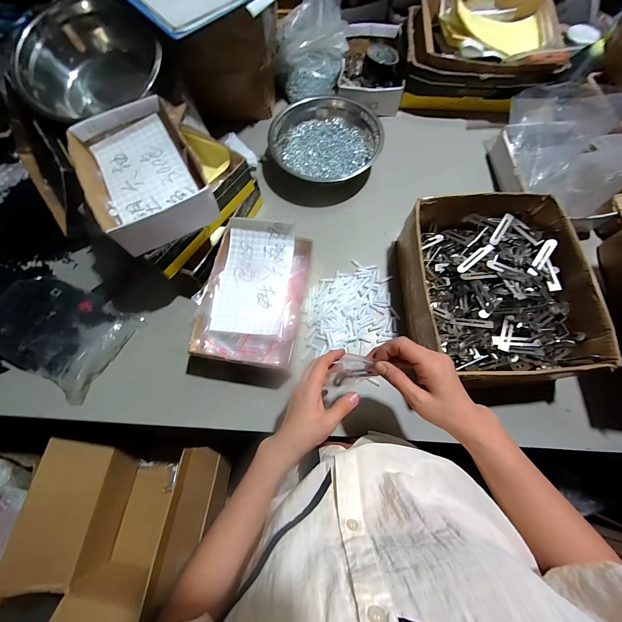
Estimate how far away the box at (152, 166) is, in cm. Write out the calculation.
Edges: (106, 111), (167, 244)
True size ≈ 24.0 cm
Size in the image = √((167 − 106)² + (244 − 111)²) = 146 px
Focal length ≈ 290 px
Distance = focal length × true size / size in the image = 290 × 24.0 / 146 = 47.7 cm
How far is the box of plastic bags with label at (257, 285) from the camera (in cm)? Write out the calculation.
Edges: (270, 222), (237, 363)
True size ≈ 27.4 cm
Size in the image = √((270 − 237)² + (363 − 222)²) = 145 px
Distance = focal length × true size / size in the image = 290 × 27.4 / 145 = 54.8 cm
